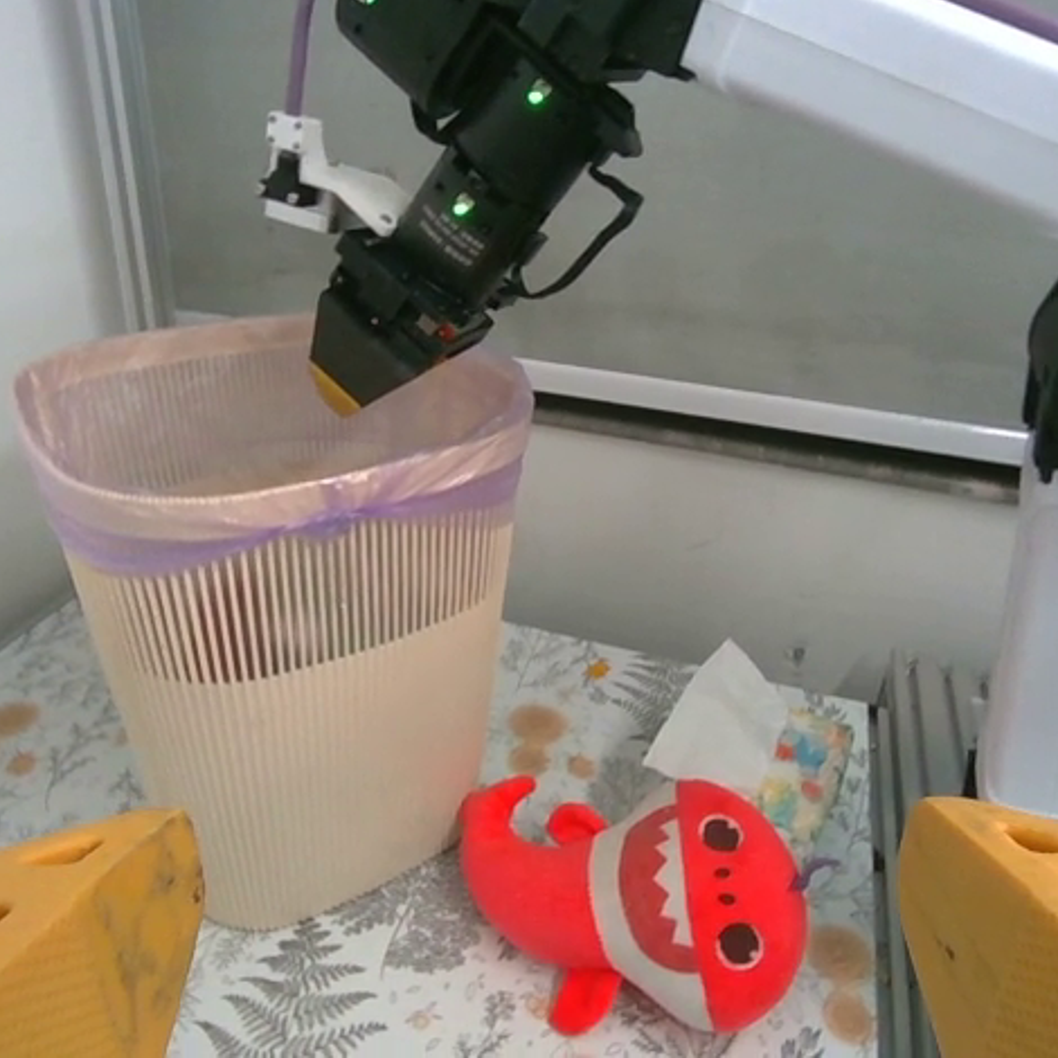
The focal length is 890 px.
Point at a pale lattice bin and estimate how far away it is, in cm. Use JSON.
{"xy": [287, 568], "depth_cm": 39.7}
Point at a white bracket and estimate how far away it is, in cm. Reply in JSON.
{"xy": [356, 201], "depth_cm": 41.8}
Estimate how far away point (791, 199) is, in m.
0.69
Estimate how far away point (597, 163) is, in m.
0.39
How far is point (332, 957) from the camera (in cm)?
51.1
